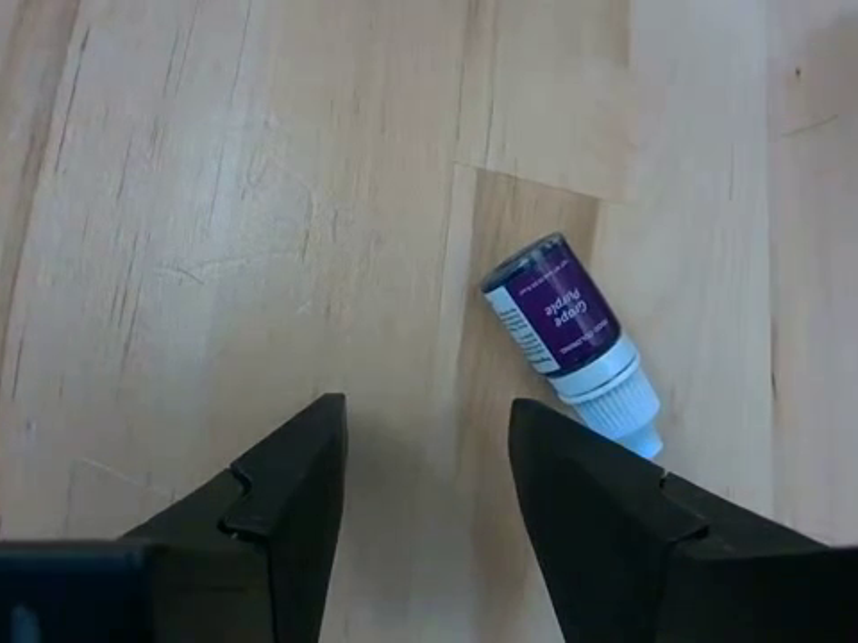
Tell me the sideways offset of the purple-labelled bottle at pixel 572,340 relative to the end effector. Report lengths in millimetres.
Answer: right: 25
